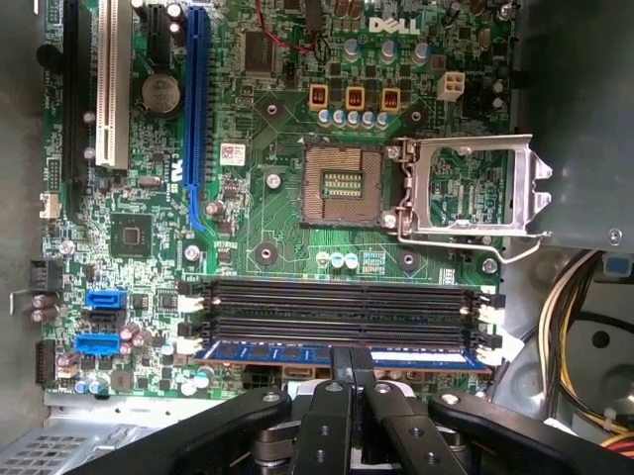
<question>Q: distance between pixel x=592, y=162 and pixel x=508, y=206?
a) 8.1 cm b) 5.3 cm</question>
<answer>b)</answer>
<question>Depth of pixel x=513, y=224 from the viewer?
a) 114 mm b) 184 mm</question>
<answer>b)</answer>
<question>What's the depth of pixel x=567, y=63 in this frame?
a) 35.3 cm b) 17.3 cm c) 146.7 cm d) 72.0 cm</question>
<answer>b)</answer>
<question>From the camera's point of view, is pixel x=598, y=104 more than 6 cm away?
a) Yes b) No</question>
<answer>a)</answer>
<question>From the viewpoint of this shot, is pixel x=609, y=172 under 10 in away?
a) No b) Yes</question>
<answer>b)</answer>
